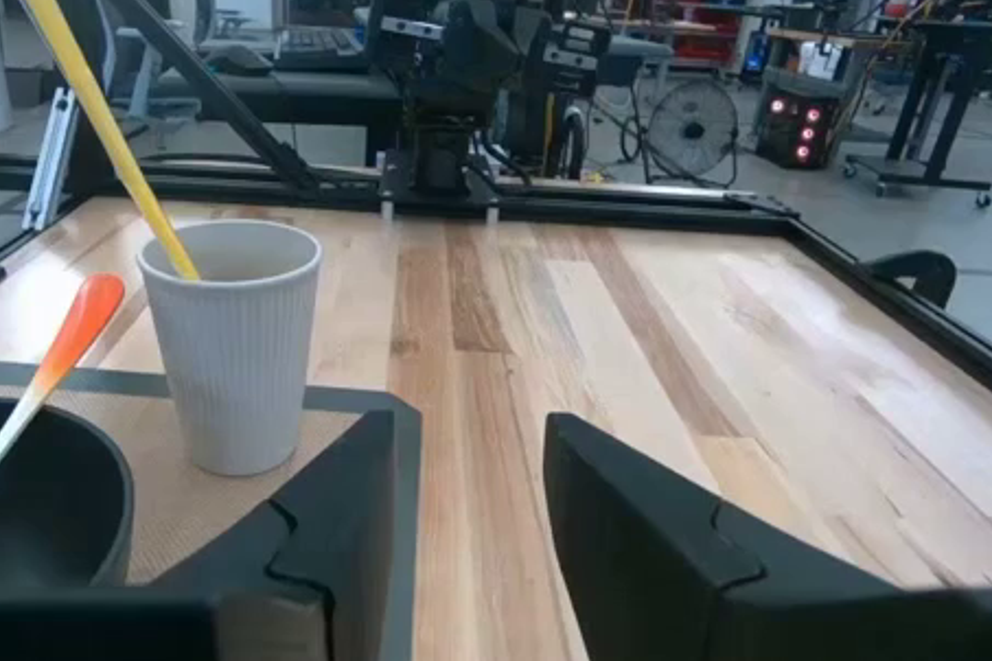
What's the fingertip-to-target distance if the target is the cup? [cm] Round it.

20

